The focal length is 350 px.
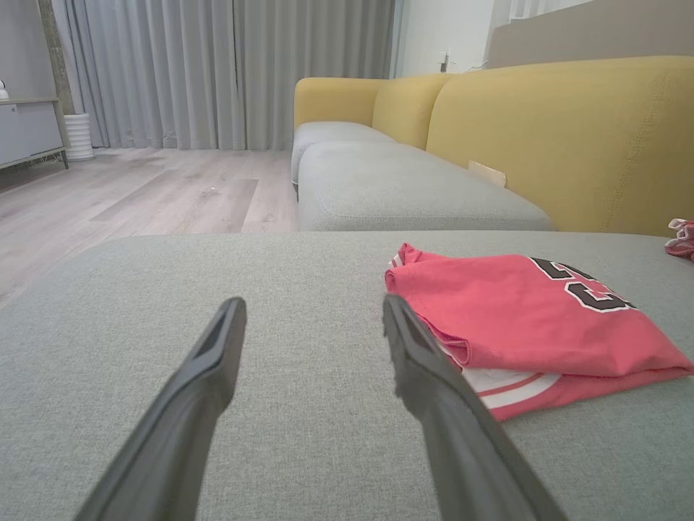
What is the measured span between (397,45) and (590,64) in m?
2.942

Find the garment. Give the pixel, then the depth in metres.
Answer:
(522, 318), 0.303 metres

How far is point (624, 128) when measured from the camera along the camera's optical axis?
2.436 feet

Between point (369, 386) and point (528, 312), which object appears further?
point (528, 312)

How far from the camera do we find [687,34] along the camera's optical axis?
90.7 cm

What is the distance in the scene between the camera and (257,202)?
1.986 metres

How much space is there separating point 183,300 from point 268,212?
1.557 meters

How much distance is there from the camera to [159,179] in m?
2.371

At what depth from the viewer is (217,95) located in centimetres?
350.6

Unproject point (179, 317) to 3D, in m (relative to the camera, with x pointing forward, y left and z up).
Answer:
(0.312, 0.155, -0.053)

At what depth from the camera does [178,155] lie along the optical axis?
3258 mm

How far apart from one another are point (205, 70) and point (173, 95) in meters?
0.408

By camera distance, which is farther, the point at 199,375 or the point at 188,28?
the point at 188,28

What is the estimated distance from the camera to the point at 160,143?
11.840 feet

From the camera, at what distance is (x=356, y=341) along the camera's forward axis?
0.300 metres

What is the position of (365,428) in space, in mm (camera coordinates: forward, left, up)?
(231, -12, -112)

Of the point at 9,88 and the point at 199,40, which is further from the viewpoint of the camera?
the point at 199,40

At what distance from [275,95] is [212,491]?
154.82 inches
